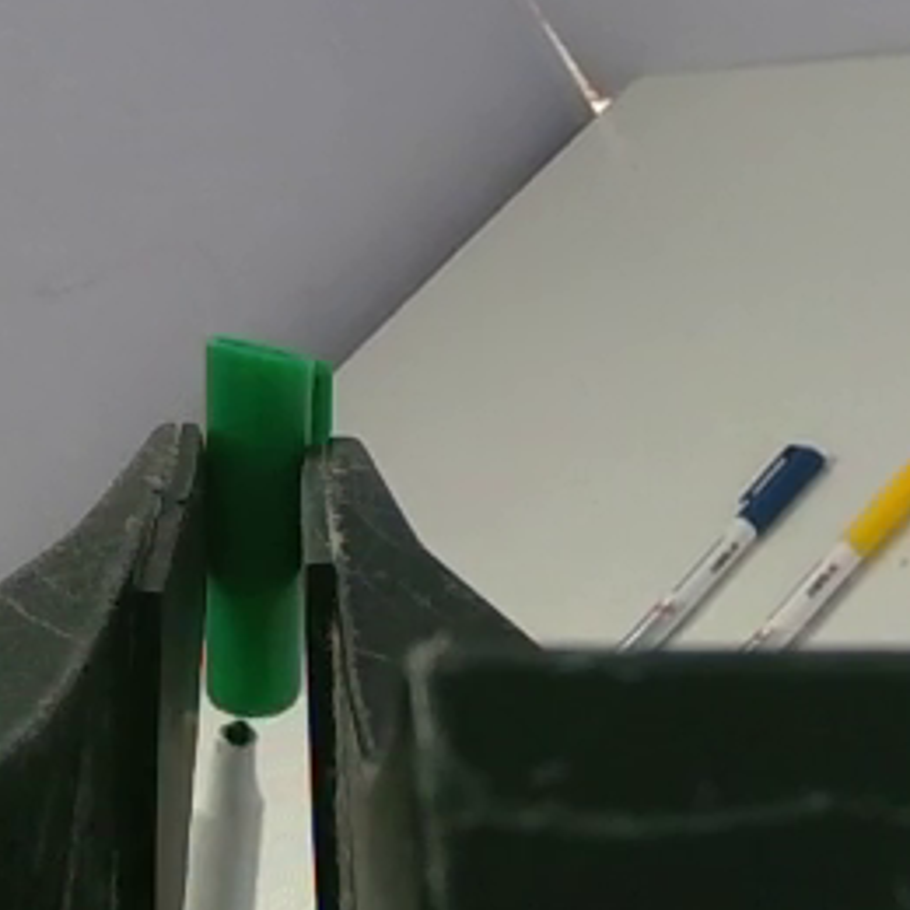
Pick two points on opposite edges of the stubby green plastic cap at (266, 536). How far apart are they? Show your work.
Physical size ≈ 3.9 cm
Edge pixels: (265, 716), (269, 348)
Apparent size = √((269 − 265)² + (716 − 348)²) = 368 px
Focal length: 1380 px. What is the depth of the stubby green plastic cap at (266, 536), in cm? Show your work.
Depth = focal length × physical size / apparent size = 1380 × 3.9 / 368 = 14.6 cm
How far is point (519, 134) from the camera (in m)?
0.973
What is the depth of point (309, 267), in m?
0.905
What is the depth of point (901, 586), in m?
0.464
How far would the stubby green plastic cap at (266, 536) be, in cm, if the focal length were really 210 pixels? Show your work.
Depth = focal length × physical size / apparent size = 210 × 3.9 / 368 = 2.2 cm
